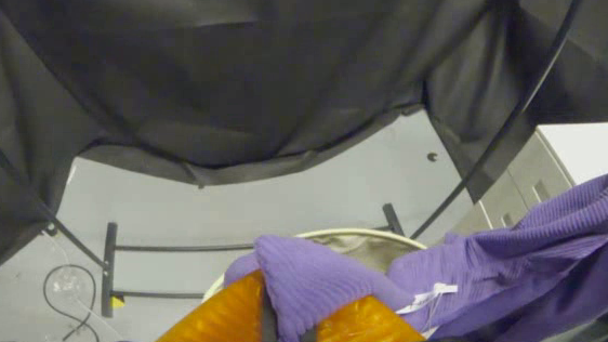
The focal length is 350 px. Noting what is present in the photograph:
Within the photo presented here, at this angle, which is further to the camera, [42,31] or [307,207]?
[307,207]

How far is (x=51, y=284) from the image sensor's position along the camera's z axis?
0.711m

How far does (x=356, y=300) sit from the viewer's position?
124 mm

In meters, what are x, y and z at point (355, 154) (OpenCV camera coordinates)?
(0.181, -0.063, 1.206)

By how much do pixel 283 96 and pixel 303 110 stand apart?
91mm

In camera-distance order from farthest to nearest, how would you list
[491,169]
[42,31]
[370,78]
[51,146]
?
[491,169] > [370,78] > [51,146] > [42,31]

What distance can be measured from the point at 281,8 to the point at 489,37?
2.784 feet

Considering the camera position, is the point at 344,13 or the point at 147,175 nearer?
the point at 344,13

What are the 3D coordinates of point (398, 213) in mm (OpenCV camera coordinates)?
(296, 163, 1062)

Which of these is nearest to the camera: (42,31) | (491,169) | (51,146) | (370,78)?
(42,31)

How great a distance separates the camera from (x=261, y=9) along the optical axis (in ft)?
2.435

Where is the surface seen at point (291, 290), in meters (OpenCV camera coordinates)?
(-0.004, 0.050, 0.120)

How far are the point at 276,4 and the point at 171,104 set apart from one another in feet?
1.433

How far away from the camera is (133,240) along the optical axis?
0.852 m

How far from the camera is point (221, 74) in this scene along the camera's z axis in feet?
2.831

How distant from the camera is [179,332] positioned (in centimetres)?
9.4

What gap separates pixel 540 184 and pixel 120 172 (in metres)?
1.099

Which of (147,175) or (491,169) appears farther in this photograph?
(491,169)

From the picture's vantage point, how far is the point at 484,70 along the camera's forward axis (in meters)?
1.158

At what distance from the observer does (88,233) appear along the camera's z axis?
2.707 ft

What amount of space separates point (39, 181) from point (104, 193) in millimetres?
207

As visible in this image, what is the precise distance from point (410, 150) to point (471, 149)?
0.895 feet

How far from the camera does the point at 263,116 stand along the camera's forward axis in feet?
3.284
